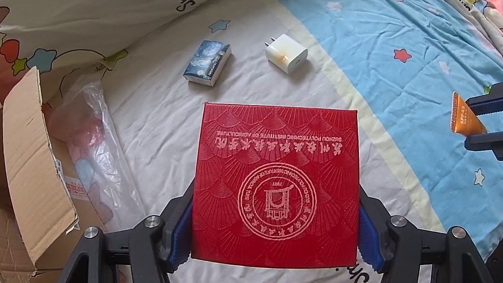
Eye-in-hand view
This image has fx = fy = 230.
**Give an estimate of the distance between the bed sheet @ 375,43 and the small blue starry-print tissue pack @ 208,63.
[A] 25.7 cm
[B] 14.6 cm**
A

**I'm wondering how far the gold seal @ 278,190 is from the white square charger plug @ 286,53.
[A] 23.1 cm
[B] 13.4 cm
[C] 39.8 cm
[D] 68.6 cm**
A

**How wide is the white square charger plug @ 286,53 where the fingers would close on it?
[A] 4.9 cm
[B] 2.5 cm**
A

